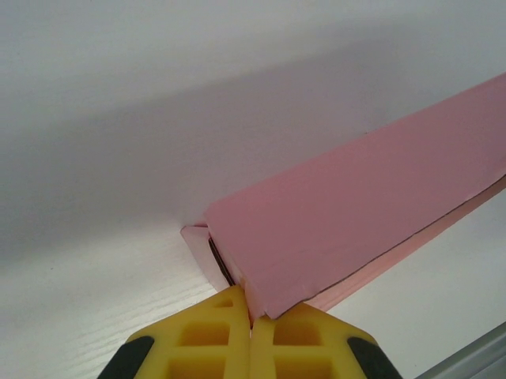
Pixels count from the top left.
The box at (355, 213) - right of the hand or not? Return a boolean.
True
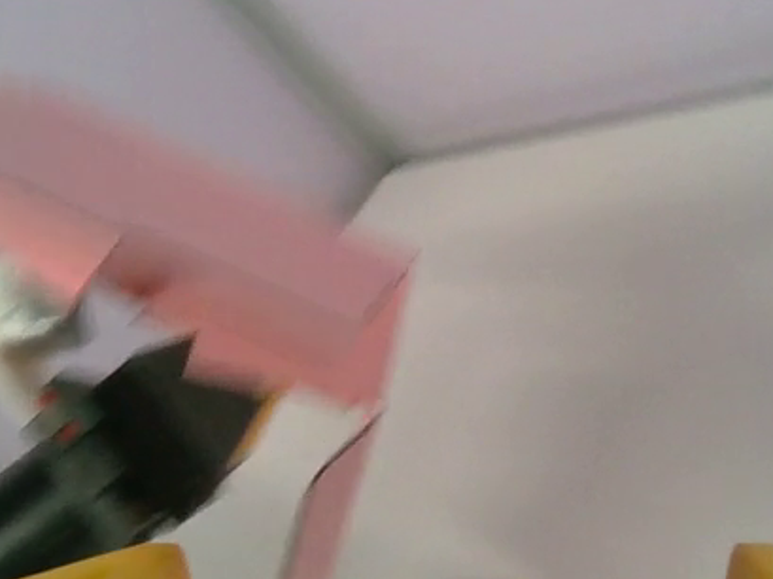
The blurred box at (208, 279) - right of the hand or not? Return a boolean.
False
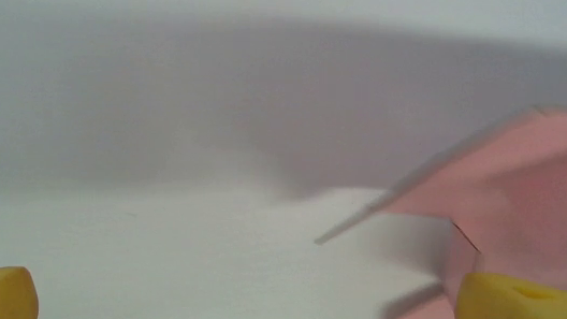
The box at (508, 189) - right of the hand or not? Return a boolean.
True
